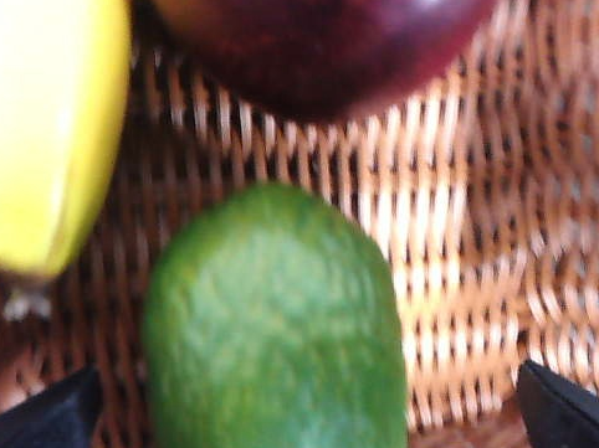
- Could you estimate how far the brown wicker basket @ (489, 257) is from the camera?
a. 16.1 centimeters b. 7.4 centimeters c. 34.8 centimeters
- a.
- The yellow banana is the target. How far do I shift sideways and vertically to align?
a. 5.2 centimeters to the left and 6.1 centimeters up b. 5.2 centimeters to the left and 6.1 centimeters down c. 5.2 centimeters to the right and 6.1 centimeters down d. 5.2 centimeters to the right and 6.1 centimeters up
- a.
- fingertips to the dark maroon round fruit under 3 centimeters?
a. Yes b. No
- b.
- Tell me how far into the scene the avocado sits, measured from the camera.
a. 21.4 centimeters b. 10.0 centimeters c. 46.0 centimeters
- b.
- Must the jaws be moved left so they line up with the brown wicker basket?
a. No b. Yes
- a.
- To line the hand up with the avocado, how far left or right, and how far up or down?
- 0.7 centimeters to the left and 1.5 centimeters up
